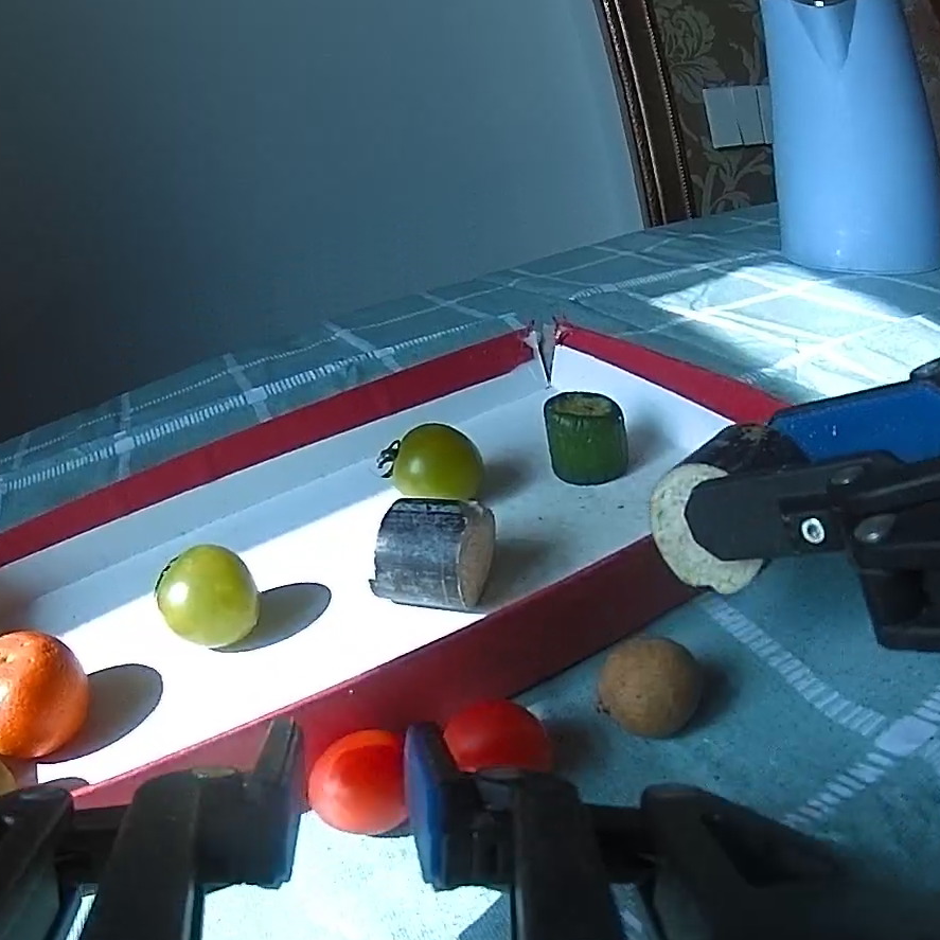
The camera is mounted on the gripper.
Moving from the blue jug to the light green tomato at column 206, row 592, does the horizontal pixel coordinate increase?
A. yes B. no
B
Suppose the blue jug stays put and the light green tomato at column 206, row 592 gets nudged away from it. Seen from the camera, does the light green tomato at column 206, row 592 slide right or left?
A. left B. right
A
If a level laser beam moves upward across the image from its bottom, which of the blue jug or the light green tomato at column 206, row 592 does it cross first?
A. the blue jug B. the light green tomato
B
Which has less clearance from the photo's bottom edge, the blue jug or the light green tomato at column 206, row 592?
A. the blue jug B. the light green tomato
B
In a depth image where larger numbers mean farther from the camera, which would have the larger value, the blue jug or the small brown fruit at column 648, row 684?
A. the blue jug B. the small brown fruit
A
